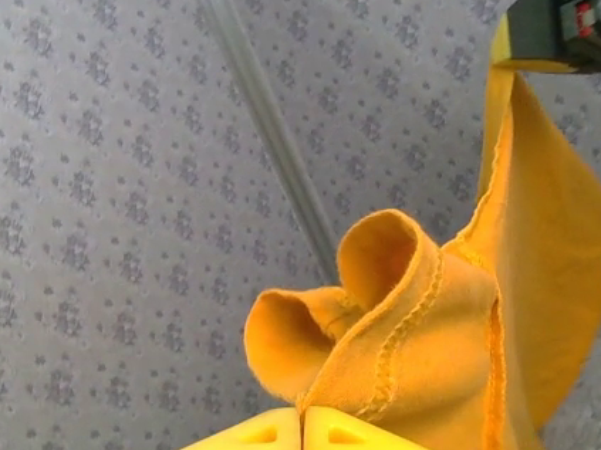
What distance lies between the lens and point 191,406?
0.849 metres

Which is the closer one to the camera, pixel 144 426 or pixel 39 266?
pixel 39 266

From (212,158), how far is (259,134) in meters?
0.127

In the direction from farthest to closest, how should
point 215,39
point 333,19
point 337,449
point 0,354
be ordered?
1. point 215,39
2. point 333,19
3. point 0,354
4. point 337,449

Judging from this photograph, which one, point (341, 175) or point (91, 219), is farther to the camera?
point (341, 175)

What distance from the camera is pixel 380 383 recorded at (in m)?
0.116

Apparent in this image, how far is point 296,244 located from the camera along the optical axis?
1.073 metres

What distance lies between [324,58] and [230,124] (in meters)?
0.195

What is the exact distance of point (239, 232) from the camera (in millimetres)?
961

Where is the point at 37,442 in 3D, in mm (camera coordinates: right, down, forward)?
(-322, 266, 668)

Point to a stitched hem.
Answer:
(402, 328)

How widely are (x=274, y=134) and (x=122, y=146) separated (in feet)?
1.004

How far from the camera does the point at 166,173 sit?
85.2 cm

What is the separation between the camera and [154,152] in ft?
2.745

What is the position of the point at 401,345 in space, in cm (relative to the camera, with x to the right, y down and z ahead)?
(2.2, 2.6, 12.1)

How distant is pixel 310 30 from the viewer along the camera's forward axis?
88.5cm

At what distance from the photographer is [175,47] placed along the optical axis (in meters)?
0.883

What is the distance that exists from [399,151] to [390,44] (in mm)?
174
